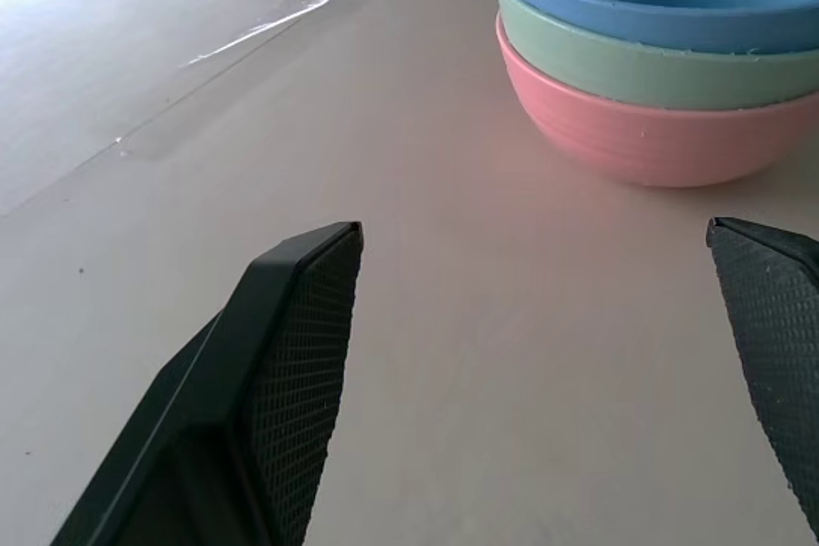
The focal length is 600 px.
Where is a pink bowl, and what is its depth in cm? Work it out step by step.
Position in the image: (652, 147)
Opposite edges: (517, 94), (807, 133)
Apparent span = sqrt((807 - 517)^2 + (133 - 94)^2) = 293 px
Real span ≈ 9.9 cm
Distance from the camera = focal length * real span / apparent span = 600 * 9.9 / 293 = 20.3 cm
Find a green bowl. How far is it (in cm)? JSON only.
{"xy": [622, 71], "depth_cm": 17.9}
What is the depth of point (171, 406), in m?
0.060
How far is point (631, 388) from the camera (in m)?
0.172
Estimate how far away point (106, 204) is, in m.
0.258
